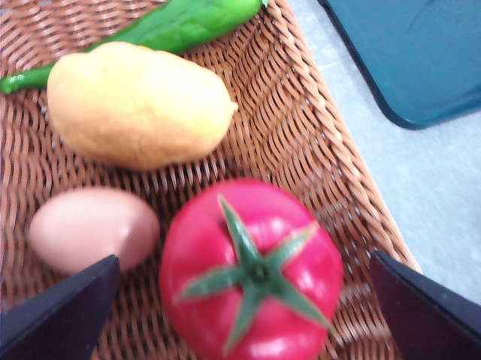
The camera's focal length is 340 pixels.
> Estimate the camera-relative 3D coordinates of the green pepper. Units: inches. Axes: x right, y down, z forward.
[-1.6, -3.6, 8.0]
